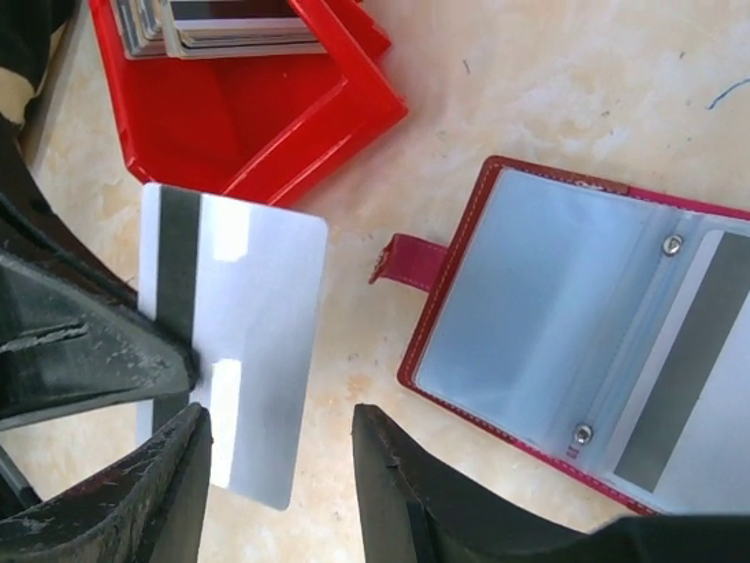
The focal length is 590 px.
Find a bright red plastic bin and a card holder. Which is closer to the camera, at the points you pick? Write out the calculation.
Bright red plastic bin: pixel (241, 129), depth ≈ 35.0 cm
Card holder: pixel (600, 348), depth ≈ 20.5 cm
Compare the depths: 20.5 < 35.0
Closer to the camera: card holder
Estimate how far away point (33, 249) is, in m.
0.172
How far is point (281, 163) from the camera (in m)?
0.275
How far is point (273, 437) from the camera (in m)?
0.163
